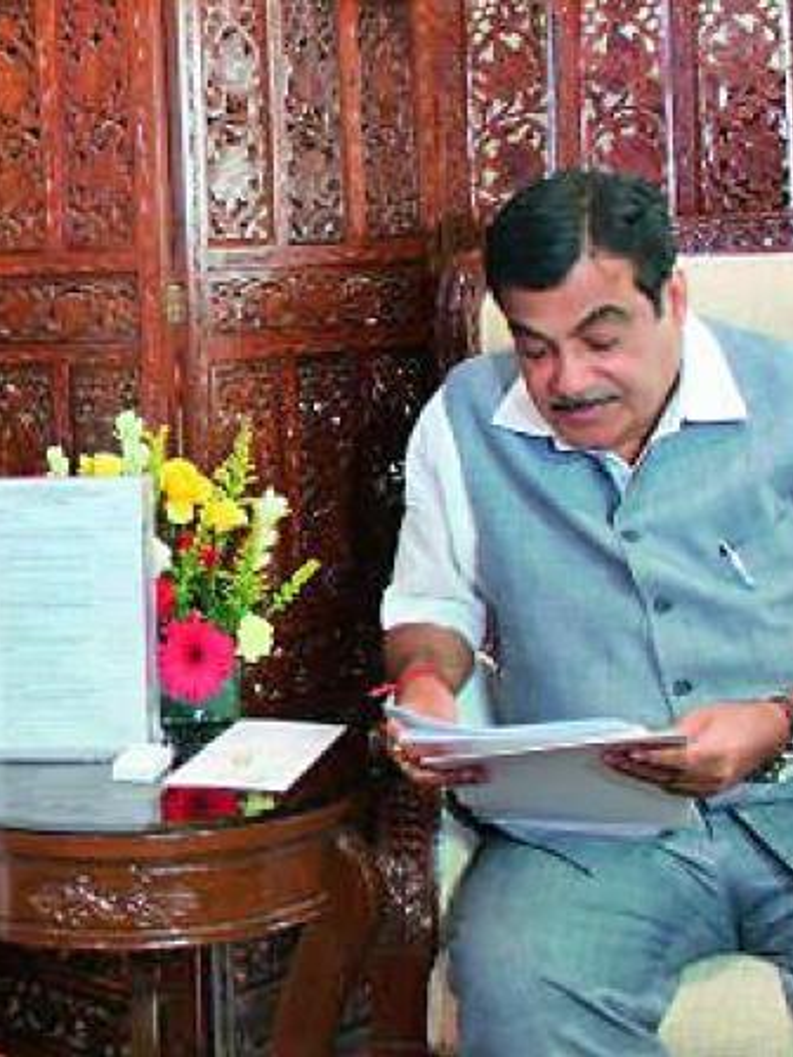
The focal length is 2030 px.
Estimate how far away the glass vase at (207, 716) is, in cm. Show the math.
Opposite edges: (161, 725), (243, 699)
Physical size ≈ 10.5 cm
Size in the image = sqrt((243 - 161)^2 + (725 - 699)^2) = 86 px
Depth = focal length * physical size / size in the image = 2030 * 10.5 / 86 = 247.8 cm
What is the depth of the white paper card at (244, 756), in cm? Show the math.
Opposite edges: (164, 786), (345, 728)
Physical size ≈ 21.7 cm
Size in the image = sqrt((345 - 164)^2 + (786 - 728)^2) = 190 px
Depth = focal length * physical size / size in the image = 2030 * 21.7 / 190 = 231.8 cm
